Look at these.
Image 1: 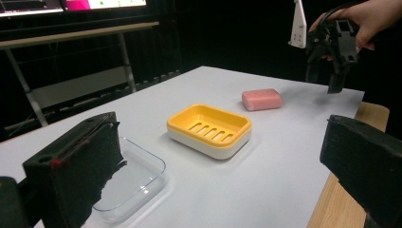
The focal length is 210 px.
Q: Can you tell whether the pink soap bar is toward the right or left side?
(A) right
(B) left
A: A
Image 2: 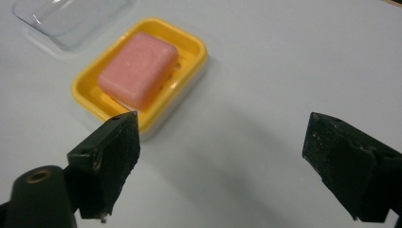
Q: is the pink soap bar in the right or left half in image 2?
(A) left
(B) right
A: A
